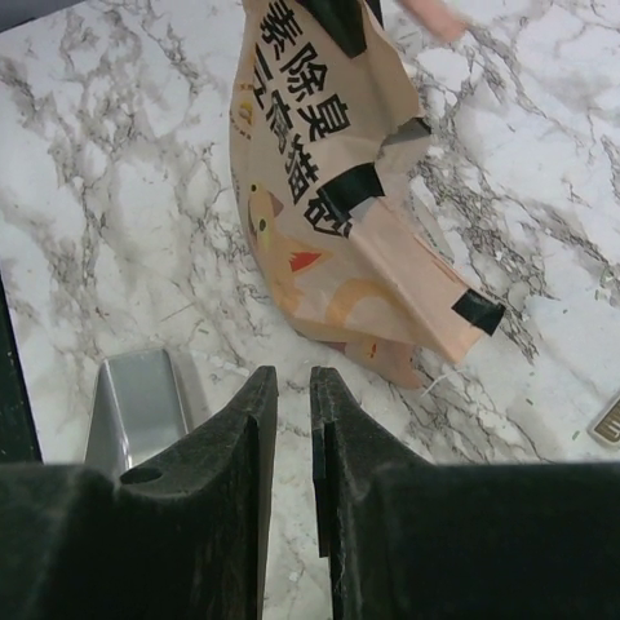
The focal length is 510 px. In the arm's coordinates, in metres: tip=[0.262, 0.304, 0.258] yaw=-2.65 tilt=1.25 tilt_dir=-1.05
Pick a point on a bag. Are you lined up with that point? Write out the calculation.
Bag: pixel (328, 132)
Going straight down, the gripper lands at: (329, 455)
Gap right in the image ≈ 0.010 m
Gap up in the image ≈ 0.132 m
Image right, in the arm's axes = (cos(yaw), sin(yaw)) = (cos(-2.65), sin(-2.65)) = (-0.882, -0.472)
Image up, in the arm's axes = (-sin(yaw), cos(yaw)) = (0.472, -0.882)
Move = gap right × image right + gap up × image up = 0.010 × (-0.882, -0.472) + 0.132 × (0.472, -0.882) = (0.053, -0.121) m
Goal = tip + move = (0.262, 0.304) + (0.053, -0.121) = (0.315, 0.183) m
Length of the move = √(0.053² + (-0.121)²) = 0.132 m
Lined up (within 0.02 m)? 0.132 ≥ 0.02, so no
